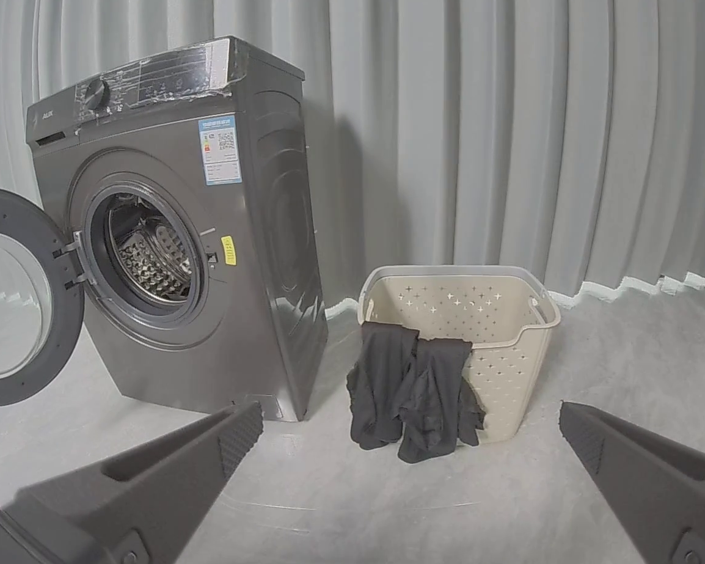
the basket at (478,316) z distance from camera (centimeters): 76.7
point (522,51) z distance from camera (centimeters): 76.6
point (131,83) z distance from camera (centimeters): 44.6
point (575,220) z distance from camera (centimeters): 97.6
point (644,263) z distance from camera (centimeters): 102.9
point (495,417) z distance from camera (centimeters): 61.0
